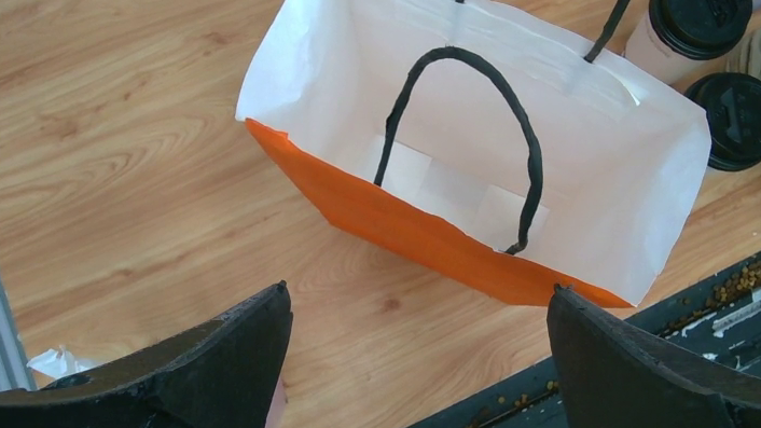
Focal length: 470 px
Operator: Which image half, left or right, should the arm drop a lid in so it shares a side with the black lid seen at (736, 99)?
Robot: right
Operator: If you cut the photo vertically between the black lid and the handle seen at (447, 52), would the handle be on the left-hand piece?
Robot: yes
